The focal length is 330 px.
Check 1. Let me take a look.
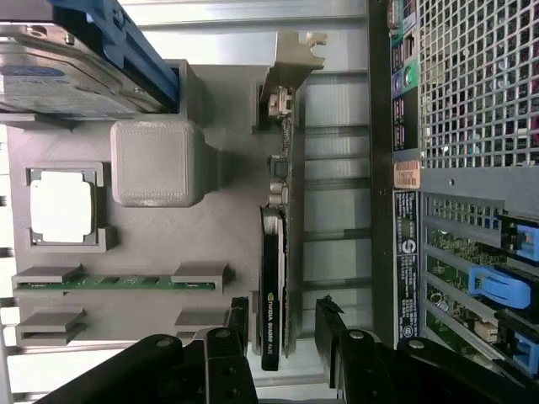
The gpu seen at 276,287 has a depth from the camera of 181 mm.
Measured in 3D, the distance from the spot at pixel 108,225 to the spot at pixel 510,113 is 252 mm.
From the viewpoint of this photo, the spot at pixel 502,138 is 131 mm away.
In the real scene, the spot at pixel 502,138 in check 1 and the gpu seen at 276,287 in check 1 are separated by 125 mm, point to point.
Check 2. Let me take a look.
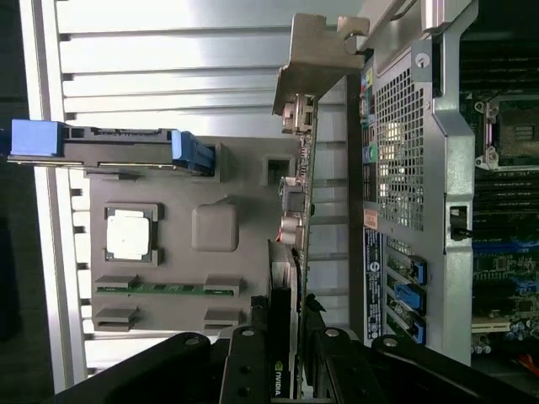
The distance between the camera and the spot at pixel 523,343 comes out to 339 mm.
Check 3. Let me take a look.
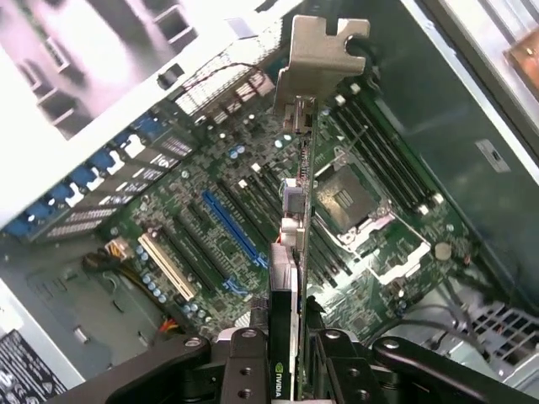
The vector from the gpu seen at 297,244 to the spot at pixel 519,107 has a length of 186 mm.
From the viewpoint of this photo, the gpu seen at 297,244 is 145 mm away.
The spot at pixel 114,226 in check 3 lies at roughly 363 mm from the camera.
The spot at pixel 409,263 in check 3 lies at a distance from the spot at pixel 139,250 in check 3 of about 277 mm.
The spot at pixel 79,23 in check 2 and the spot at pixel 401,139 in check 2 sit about 342 mm from each other.
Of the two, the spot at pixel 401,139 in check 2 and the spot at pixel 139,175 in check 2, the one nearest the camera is the spot at pixel 401,139 in check 2.
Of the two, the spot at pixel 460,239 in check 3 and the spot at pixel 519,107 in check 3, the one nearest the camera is the spot at pixel 519,107 in check 3.
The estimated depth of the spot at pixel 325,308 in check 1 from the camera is 135 mm.
